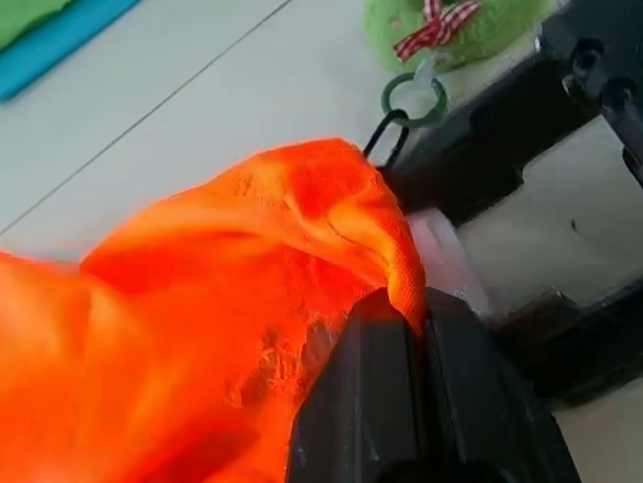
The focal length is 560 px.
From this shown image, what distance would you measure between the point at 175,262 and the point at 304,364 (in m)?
0.048

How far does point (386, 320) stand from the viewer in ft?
0.260

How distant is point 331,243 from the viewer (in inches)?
4.11

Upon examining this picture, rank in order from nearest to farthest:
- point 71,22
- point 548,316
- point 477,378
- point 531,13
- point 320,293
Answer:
point 477,378 < point 548,316 < point 320,293 < point 531,13 < point 71,22

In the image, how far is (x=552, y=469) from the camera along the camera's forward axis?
0.059m

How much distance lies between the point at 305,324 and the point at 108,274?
70mm

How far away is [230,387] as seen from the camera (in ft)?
0.432

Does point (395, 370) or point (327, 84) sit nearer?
point (395, 370)

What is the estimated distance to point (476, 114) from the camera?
0.126m

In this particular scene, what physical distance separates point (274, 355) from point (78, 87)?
0.249 m

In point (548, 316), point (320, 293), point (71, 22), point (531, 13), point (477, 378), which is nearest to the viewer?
point (477, 378)

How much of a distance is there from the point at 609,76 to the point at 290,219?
0.201 ft

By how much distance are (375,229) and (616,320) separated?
44 millimetres

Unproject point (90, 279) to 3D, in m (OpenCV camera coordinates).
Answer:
(-0.068, 0.011, 0.168)

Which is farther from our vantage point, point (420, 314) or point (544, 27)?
point (544, 27)

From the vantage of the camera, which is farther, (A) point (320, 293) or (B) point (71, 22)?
(B) point (71, 22)

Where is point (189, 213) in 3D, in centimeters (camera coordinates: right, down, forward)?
(-3.0, -0.6, 13.1)

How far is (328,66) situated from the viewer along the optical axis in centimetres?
23.6

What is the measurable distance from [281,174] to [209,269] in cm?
4.3

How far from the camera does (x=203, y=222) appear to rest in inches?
5.06

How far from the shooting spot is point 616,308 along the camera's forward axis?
9.2 centimetres

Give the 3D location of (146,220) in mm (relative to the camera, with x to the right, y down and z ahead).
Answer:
(-45, -5, 147)

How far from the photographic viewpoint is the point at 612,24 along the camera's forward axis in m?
0.095
